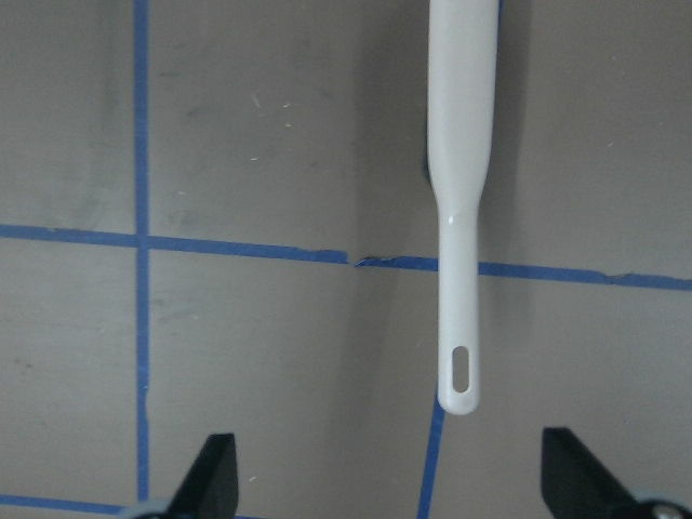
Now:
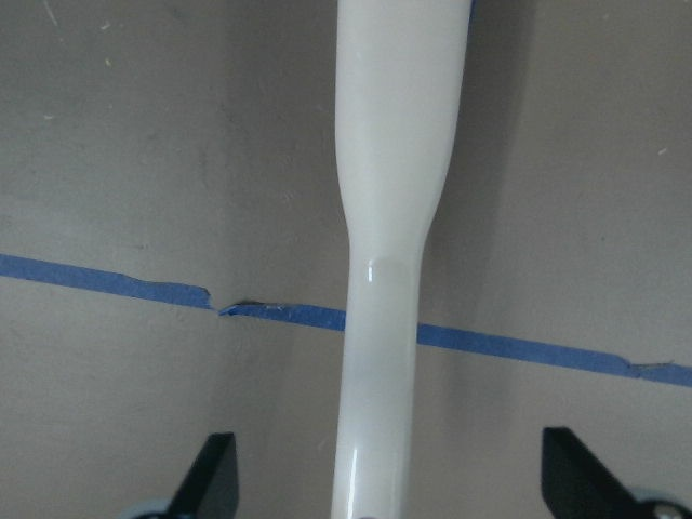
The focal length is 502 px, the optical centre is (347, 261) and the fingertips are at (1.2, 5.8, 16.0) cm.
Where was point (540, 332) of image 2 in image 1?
[548, 260]
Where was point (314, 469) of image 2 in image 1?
[413, 362]
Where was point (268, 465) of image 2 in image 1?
[385, 361]
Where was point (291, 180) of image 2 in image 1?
[394, 181]
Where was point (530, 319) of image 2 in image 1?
[542, 252]
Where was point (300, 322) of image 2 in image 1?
[402, 267]
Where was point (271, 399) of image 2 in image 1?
[386, 317]
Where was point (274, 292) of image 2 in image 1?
[386, 249]
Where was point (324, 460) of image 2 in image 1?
[421, 355]
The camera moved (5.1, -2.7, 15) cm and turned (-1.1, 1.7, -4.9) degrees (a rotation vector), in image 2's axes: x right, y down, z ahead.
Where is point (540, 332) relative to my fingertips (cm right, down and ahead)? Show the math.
In image 1: (548, 260)
Lens distortion: small
With the camera's turn undone = (548, 260) rotated by (1.1, -1.7, 4.9) degrees = (531, 267)
Disparity in y = 267 - 332 = -65 px
Pixels from centre = 267 - 261 = 6 px
Depth = (focal length · move down - pixels from centre · move ahead) / disparity = (502 · (-2.7) - 6 · 15) / (-65) = (-1355.4 - 90) / (-65) = -1445.4 / (-65) = 22.2 cm
Right of the camera = (x - centre x) · depth / focal length = (540 - 347) · 22.2 / 502 = 8.5 cm
Down from the camera = (y - centre y) · depth / focal length = (332 - 261) · 22.2 / 502 = 3.1 cm
Offset = (right, down, depth) - fingertips = (8.5, 3.1, 22.2) - (1.2, 5.8, 16.0) = (7.3, -2.7, 6.2) cm
Between the fingers? no
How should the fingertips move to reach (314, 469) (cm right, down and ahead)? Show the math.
In image 1: (413, 362)
Lens distortion: small
With the camera's turn undone = (413, 362) rotated by (1.1, -1.7, 4.9) degrees = (389, 356)
Disparity in y = 356 - 469 = -113 px
Pixels from centre = 356 - 261 = 95 px
Depth = (focal length · move down - pixels from centre · move ahead) / disparity = (502 · (-2.7) - 95 · 15) / (-113) = (-1355.4 - 1425) / (-113) = -2780.4 / (-113) = 24.6 cm
Right of the camera = (x - centre x) · depth / focal length = (314 - 347) · 24.6 / 502 = -1.6 cm
Down from the camera = (y - centre y) · depth / focal length = (469 - 261) · 24.6 / 502 = 10.2 cm
Offset = (right, down, depth) - fingertips = (-1.6, 10.2, 24.6) - (1.2, 5.8, 16.0) = (-2.8, 4.4, 8.6) cm
Between the fingers? no
